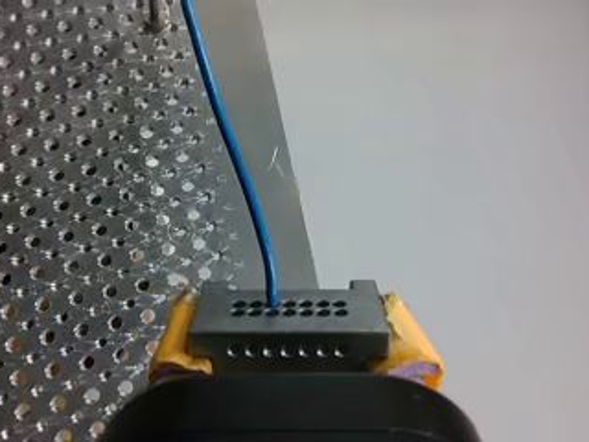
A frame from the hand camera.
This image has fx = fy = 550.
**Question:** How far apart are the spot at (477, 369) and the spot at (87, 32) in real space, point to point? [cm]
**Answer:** 35.3

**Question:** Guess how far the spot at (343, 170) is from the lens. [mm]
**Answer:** 395

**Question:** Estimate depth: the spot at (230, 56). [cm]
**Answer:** 38.9

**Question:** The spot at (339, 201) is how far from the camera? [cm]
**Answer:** 39.0

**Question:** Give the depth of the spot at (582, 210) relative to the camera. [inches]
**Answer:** 16.8

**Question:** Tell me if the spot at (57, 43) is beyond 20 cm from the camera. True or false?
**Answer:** true

